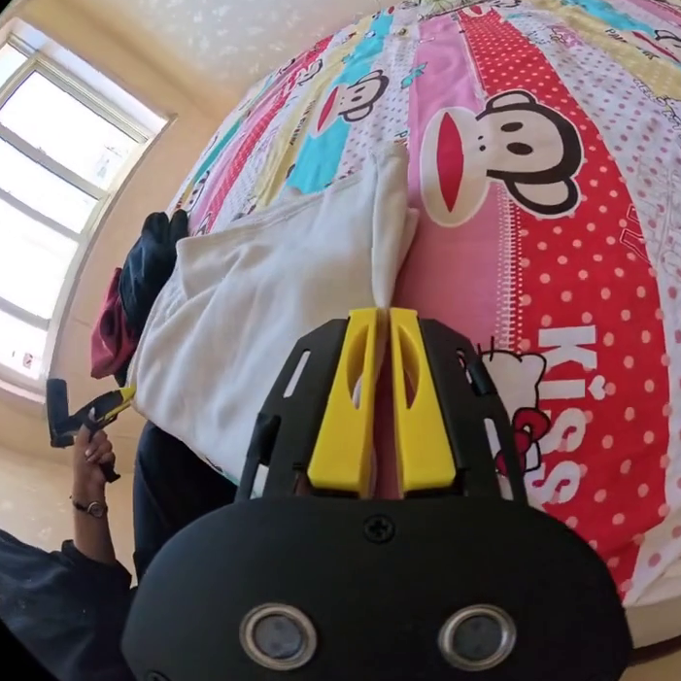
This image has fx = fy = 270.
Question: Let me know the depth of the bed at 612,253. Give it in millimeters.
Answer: 124

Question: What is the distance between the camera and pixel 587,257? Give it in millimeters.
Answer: 135

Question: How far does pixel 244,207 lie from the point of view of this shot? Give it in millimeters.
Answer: 482

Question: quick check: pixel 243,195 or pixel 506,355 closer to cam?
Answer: pixel 506,355

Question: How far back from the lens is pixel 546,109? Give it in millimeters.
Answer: 171

